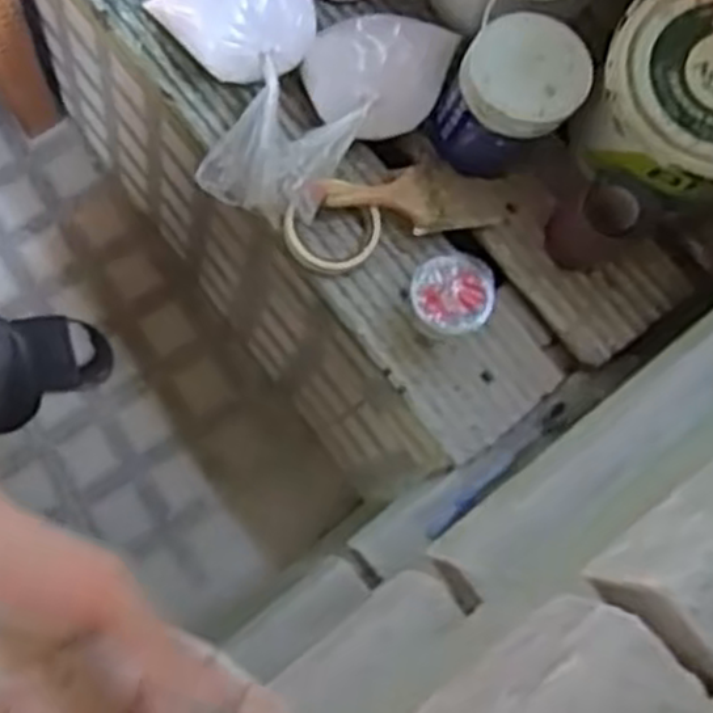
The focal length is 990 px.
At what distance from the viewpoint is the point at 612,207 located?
3.185 feet

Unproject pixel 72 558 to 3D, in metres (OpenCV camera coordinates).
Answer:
(-0.105, 0.074, 0.366)

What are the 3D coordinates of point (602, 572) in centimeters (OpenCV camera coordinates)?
(10.6, 9.4, 50.8)

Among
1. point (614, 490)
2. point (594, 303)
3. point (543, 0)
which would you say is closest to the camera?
point (614, 490)

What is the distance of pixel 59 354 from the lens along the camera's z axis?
144.6cm

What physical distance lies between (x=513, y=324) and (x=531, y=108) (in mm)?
248

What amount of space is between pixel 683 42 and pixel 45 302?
39.04 inches

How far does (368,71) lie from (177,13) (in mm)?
227

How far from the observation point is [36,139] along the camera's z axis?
4.952ft

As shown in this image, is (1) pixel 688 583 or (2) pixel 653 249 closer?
(1) pixel 688 583

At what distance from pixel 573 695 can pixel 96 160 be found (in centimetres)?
128.2

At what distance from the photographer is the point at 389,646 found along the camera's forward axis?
2.333ft

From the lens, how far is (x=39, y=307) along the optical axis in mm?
1493

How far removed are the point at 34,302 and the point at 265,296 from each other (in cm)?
47.8

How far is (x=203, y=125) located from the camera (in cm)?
102.8

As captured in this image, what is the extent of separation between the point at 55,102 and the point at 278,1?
64.8 cm

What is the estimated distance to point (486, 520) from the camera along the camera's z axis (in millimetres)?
737

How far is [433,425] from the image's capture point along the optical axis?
1.017 m

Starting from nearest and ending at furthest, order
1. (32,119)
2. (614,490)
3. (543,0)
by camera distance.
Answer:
(614,490) < (543,0) < (32,119)

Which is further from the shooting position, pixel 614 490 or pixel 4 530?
pixel 614 490

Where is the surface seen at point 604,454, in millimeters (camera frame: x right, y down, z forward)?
(166, 62, 767)

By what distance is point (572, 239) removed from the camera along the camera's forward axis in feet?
3.484
